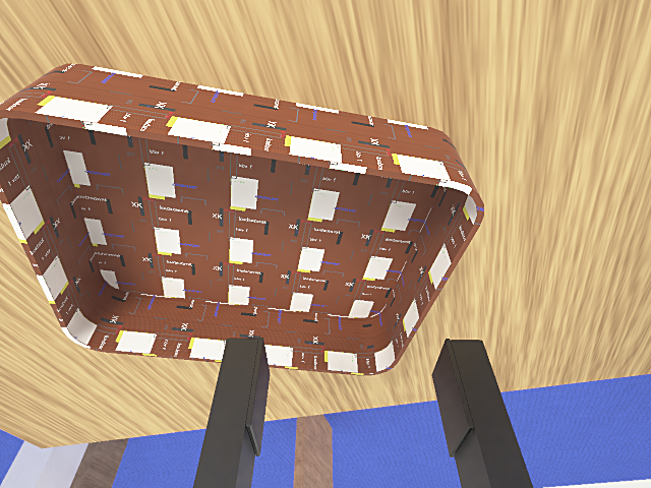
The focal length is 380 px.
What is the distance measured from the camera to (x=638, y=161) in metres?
0.231

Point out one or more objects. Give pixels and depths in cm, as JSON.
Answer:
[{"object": "bin", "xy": [230, 220], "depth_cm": 25.7}]

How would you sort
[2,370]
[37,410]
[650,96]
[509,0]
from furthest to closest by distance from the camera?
[37,410], [2,370], [650,96], [509,0]

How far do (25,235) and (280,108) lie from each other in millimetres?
147

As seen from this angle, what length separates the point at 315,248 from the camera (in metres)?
0.275

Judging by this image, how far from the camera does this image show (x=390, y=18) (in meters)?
0.179

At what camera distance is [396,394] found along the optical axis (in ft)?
1.428

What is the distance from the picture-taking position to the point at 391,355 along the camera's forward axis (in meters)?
0.289

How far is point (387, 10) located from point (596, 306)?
0.299 m

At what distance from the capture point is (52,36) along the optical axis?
0.602ft

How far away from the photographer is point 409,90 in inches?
7.95

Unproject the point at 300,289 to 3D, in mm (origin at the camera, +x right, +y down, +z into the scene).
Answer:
(-20, 36, 305)

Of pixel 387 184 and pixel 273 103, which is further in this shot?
pixel 387 184

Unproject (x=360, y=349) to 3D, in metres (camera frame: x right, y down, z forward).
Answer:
(0.028, 0.085, 0.308)

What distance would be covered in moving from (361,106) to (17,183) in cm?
17.7

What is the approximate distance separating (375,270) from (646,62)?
0.193 m

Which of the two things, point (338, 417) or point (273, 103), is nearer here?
point (273, 103)

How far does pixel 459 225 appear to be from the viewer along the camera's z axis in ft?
0.684
